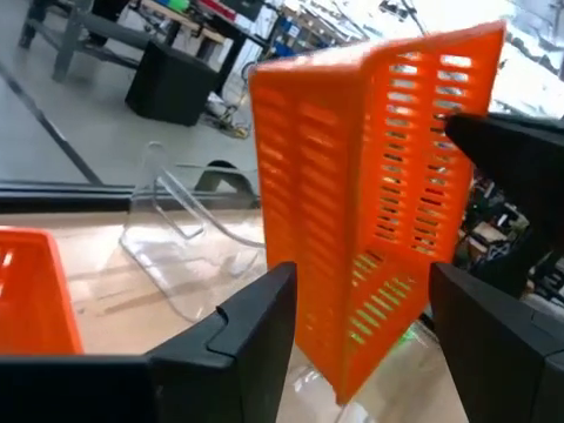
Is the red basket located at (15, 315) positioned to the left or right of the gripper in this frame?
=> Left.
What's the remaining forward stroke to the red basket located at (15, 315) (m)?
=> Approx. 0.133m.
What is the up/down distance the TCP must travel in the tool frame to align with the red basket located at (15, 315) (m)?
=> About 0.106m down.
